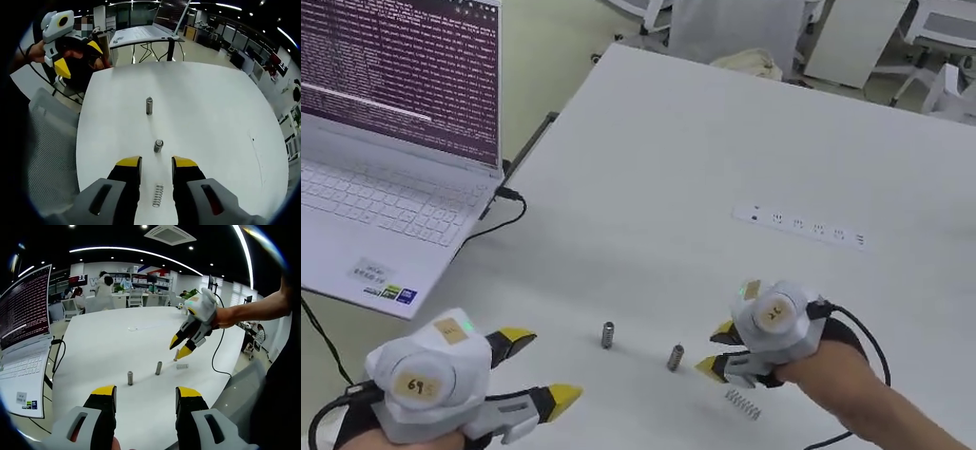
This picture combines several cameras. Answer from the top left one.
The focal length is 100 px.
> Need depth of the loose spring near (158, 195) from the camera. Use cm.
15.9
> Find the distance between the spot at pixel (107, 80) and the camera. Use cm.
35.1
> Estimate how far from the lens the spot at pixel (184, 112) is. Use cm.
28.1
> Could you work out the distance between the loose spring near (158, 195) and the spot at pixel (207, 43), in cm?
501.7
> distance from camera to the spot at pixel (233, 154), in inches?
8.2
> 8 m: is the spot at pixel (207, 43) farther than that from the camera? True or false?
false
